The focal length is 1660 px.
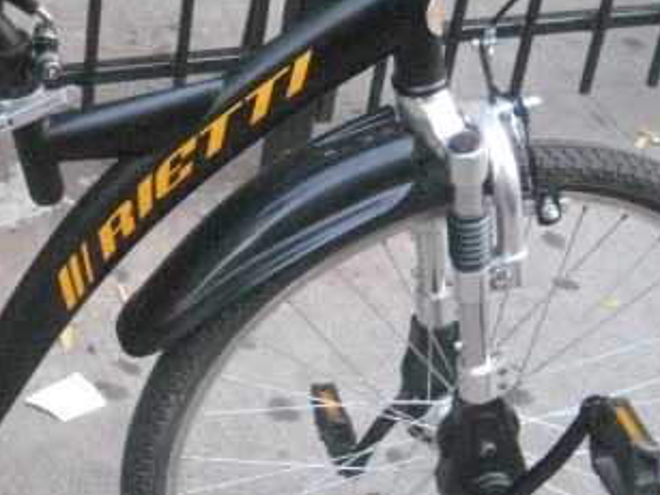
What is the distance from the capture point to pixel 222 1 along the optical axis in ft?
14.3

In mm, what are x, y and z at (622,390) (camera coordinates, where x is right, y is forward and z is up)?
(570, 3312, -280)

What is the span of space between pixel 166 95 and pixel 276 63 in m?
0.14

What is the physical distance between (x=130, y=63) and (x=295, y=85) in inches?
58.0

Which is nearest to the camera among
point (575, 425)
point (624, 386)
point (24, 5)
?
point (24, 5)

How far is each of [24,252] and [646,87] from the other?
68.6 inches

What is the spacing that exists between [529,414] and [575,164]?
1.06 metres

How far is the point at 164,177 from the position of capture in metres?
2.10

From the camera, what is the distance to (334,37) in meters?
2.07

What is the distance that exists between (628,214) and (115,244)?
0.72m

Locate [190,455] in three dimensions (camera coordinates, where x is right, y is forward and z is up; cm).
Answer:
(-25, 296, -37)

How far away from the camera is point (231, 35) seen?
423 cm

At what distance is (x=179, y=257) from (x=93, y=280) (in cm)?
12

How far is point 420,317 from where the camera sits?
2403 mm

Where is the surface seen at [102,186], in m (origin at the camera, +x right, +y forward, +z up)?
(-0.29, 2.10, 0.08)

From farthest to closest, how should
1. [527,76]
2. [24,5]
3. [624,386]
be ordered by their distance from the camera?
[527,76] > [624,386] > [24,5]

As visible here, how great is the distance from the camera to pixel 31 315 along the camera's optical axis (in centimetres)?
217

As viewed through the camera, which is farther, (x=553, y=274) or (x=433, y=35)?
(x=553, y=274)

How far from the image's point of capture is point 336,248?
86.0 inches

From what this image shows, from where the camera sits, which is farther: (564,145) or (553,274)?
(553,274)

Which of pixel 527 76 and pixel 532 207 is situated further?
pixel 527 76

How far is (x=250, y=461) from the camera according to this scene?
113 inches

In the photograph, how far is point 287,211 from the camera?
7.08 ft
